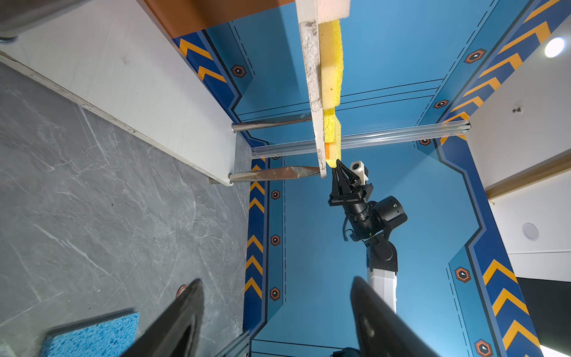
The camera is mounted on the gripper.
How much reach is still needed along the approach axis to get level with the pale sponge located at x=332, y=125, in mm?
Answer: 231 millimetres in the pointing direction.
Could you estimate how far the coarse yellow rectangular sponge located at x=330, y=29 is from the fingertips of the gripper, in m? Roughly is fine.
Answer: 0.21 metres.
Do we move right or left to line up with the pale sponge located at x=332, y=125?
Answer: Hmm, right.
